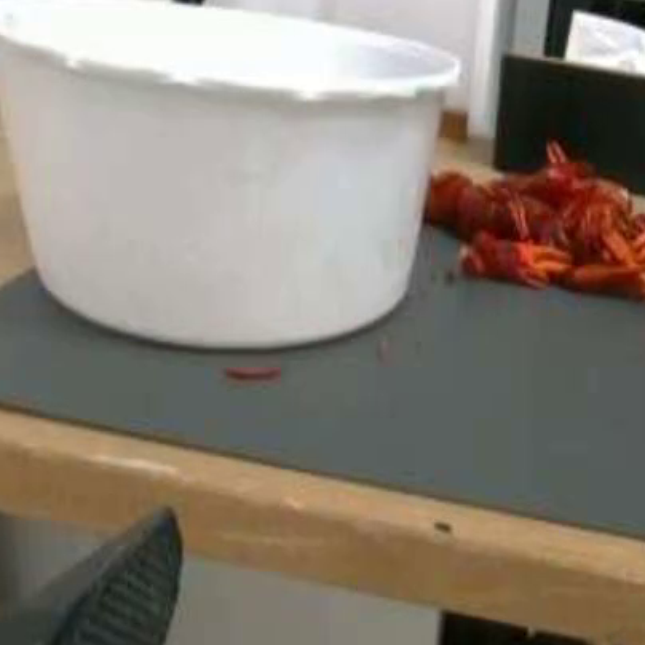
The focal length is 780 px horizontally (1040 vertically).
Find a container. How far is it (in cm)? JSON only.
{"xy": [224, 165], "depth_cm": 29.3}
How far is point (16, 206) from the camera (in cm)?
46.5
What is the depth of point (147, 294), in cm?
31.9
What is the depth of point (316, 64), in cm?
47.6
